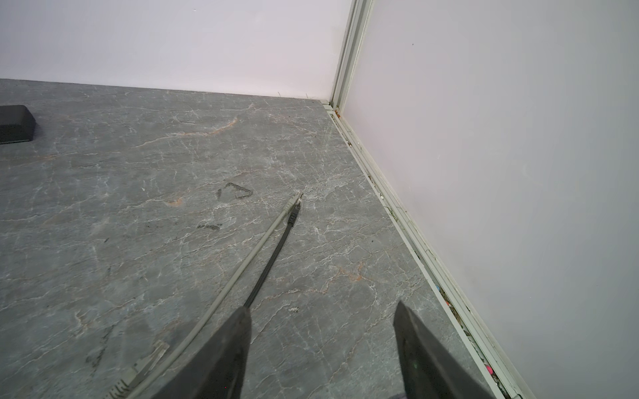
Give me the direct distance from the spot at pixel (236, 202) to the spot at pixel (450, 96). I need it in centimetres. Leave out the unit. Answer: 35.1
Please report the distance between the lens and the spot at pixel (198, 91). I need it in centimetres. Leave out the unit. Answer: 49.2
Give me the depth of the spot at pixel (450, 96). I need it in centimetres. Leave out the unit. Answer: 34.2
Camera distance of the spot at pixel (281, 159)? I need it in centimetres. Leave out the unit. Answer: 40.2
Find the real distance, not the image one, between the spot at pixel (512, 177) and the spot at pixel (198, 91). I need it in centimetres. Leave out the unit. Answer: 58.3
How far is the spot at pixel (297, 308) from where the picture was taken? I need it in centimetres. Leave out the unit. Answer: 24.5
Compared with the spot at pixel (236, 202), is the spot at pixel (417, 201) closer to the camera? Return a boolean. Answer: false
